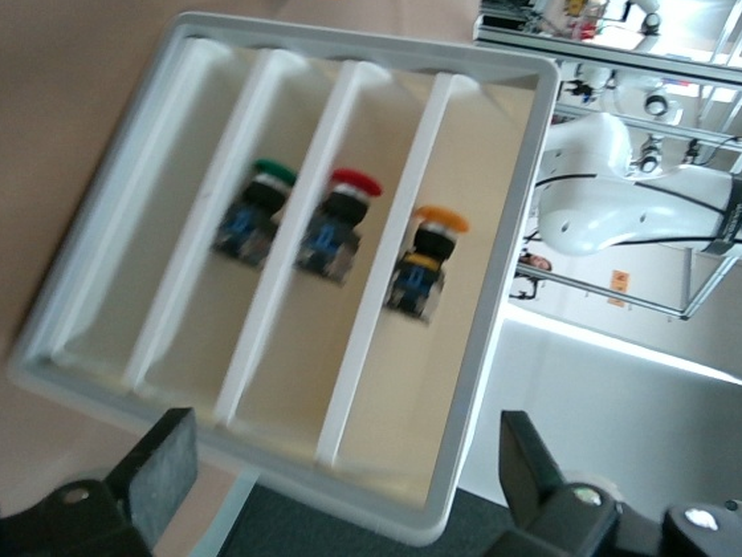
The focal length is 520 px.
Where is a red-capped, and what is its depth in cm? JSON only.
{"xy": [345, 175], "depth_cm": 36.4}
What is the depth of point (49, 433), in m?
0.389
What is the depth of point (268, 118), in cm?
38.8
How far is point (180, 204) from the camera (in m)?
0.386
